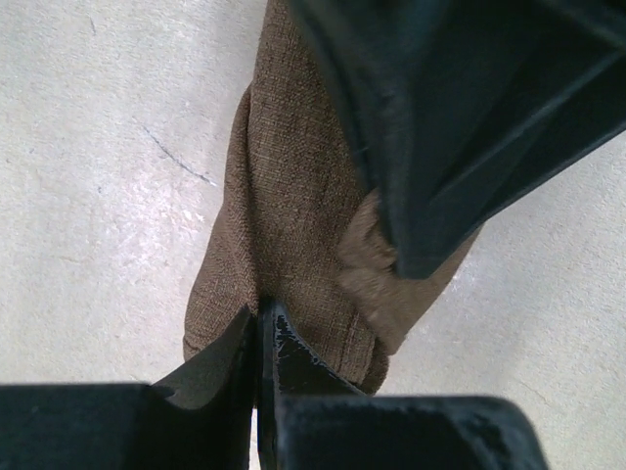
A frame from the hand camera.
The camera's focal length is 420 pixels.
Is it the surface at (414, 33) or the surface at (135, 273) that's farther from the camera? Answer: The surface at (135, 273)
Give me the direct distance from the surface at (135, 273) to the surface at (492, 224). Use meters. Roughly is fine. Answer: 0.15 metres
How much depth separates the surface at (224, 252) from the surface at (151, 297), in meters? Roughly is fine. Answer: 0.04 metres
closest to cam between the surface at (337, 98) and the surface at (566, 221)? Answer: The surface at (337, 98)
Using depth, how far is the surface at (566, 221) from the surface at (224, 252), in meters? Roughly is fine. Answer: 0.13 metres
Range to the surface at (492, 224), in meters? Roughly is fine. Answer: 0.17 metres
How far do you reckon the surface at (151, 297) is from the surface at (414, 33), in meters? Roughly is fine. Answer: 0.16 metres
